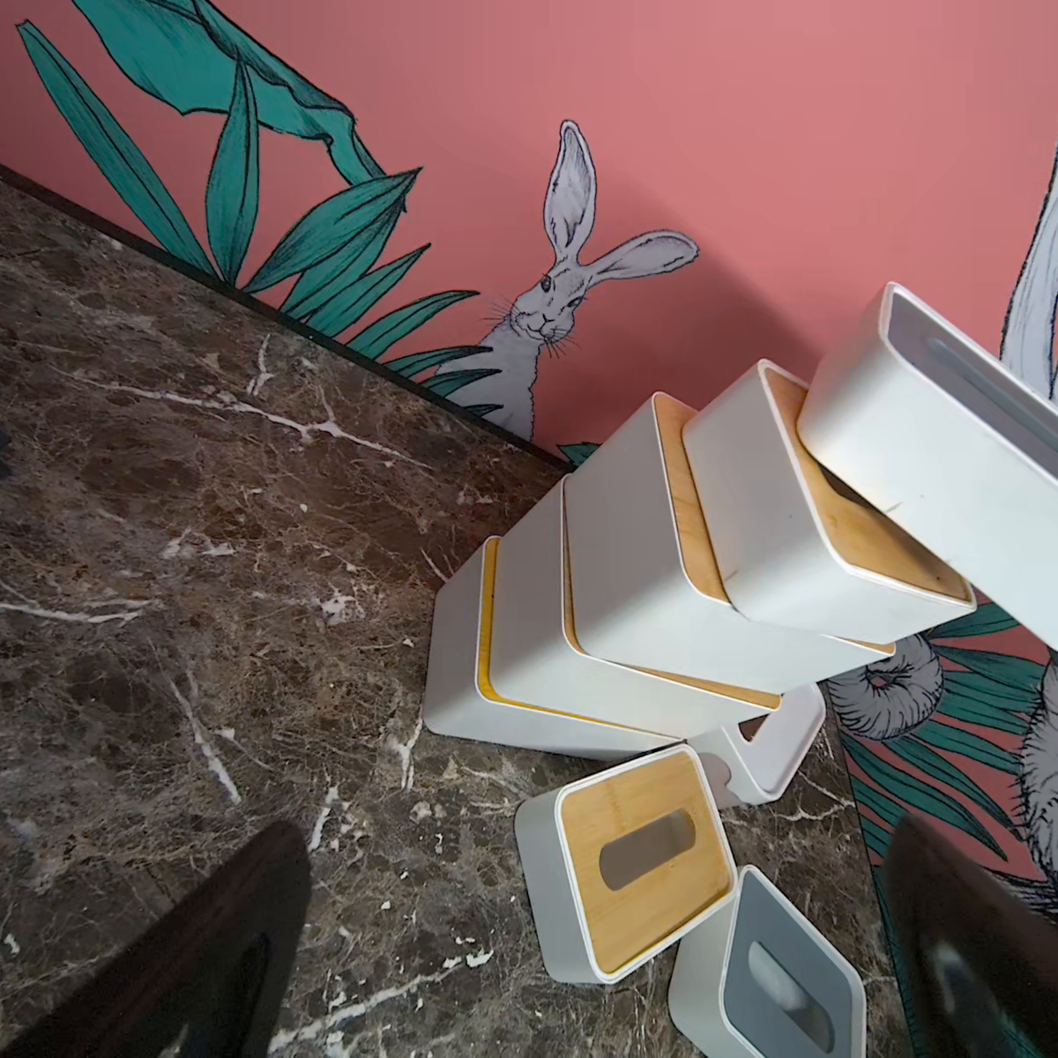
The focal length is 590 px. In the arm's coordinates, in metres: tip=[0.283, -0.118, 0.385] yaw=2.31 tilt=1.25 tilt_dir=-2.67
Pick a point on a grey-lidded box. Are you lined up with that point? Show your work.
Grey-lidded box: at (987, 486)
Where the gripper would land, going straight down: (155, 977)
Gap right in the image ~ 0.197 m
Gap up in the image ~ 0.157 m
Image right, in the arm's axes = (cos(yaw), sin(yaw)) = (cos(2.31), sin(2.31)) = (-0.674, 0.739)
Image up, in the arm's axes = (-sin(yaw), cos(yaw)) = (-0.739, -0.674)
Move = gap right * image right + gap up * image up = 0.197 * (-0.674, 0.739) + 0.157 * (-0.739, -0.674) = (-0.249, 0.040) m
New position = tip + move = (0.283, -0.118) + (-0.249, 0.040) = (0.034, -0.078) m
Distance to move = sqrt((-0.249)**2 + 0.040**2) = 0.252 m
Lined up (within 0.02 m)? 0.252 >= 0.02, so no
